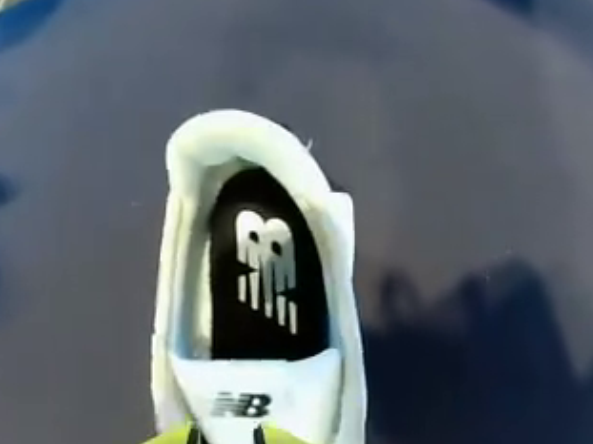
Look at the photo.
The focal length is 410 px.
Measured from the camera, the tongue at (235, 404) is 109 mm away.
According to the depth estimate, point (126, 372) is 226 mm from the camera.
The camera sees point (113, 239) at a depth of 244 mm.
